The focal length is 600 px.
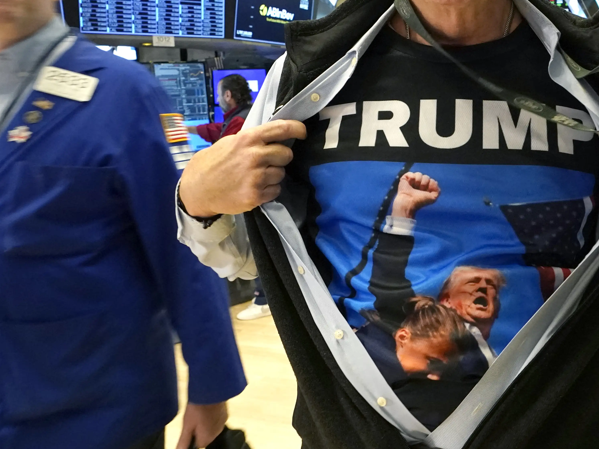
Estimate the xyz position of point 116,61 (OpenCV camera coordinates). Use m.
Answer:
(-0.43, -0.40, 1.51)

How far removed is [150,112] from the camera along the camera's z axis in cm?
147

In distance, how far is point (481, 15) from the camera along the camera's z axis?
3.26ft

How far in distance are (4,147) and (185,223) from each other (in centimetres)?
47

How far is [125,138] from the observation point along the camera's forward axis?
1.41m

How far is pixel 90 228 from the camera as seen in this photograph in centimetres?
140

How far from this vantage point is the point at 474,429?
94 cm

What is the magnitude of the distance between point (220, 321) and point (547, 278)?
2.73ft

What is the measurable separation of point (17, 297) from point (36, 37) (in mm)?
590

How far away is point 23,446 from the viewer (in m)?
1.38

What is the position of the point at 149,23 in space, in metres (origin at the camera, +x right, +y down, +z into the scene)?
(-1.20, -1.64, 4.98)

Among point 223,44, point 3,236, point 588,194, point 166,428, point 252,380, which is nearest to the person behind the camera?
point 588,194

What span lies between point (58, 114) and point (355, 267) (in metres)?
0.76

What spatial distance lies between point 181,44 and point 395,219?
4.87 m

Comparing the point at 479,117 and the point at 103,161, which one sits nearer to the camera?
the point at 479,117

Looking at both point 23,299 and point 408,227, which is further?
point 23,299

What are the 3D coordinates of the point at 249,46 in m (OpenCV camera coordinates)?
(-0.47, -1.74, 5.83)

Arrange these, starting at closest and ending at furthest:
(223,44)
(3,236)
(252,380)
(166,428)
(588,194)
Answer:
(588,194) < (3,236) < (166,428) < (252,380) < (223,44)

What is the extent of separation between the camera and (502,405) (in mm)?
895

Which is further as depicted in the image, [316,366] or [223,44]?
[223,44]

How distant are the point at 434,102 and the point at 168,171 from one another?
716 millimetres

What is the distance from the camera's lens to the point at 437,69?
3.31 feet

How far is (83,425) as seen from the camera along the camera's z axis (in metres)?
1.40
